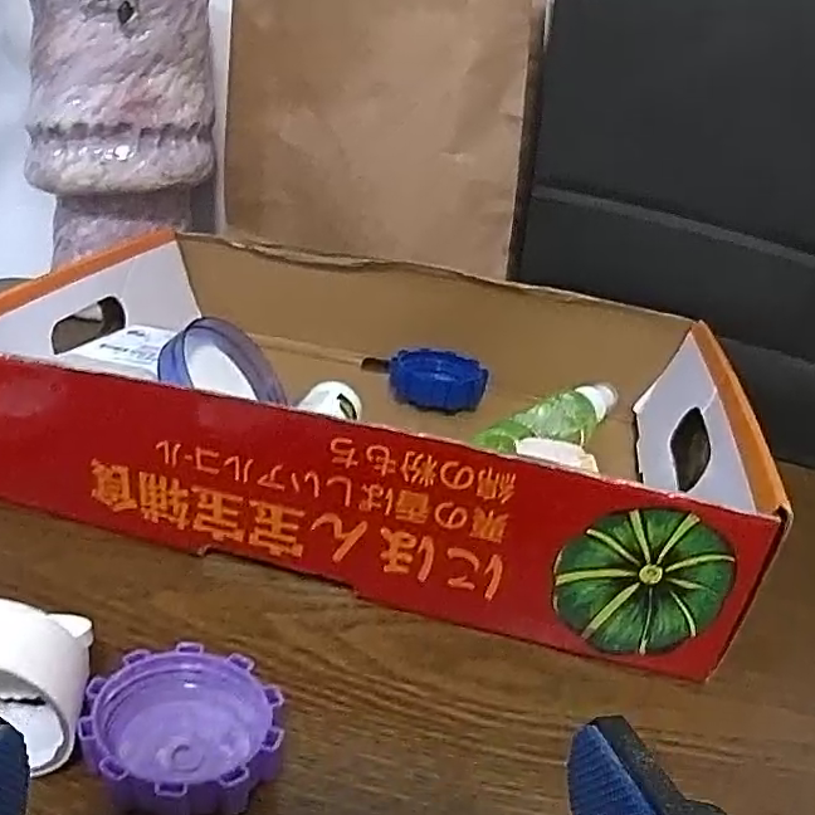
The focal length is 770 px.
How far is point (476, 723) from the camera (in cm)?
22.3
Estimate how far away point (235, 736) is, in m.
0.190
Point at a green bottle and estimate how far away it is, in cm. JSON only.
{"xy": [572, 413], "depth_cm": 35.0}
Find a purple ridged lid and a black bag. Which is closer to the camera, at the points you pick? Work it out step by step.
Purple ridged lid: at (181, 731), depth ≈ 19.3 cm
Black bag: at (747, 135), depth ≈ 33.2 cm
Compare the depths: 19.3 < 33.2
Closer: purple ridged lid
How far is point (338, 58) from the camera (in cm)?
42.9
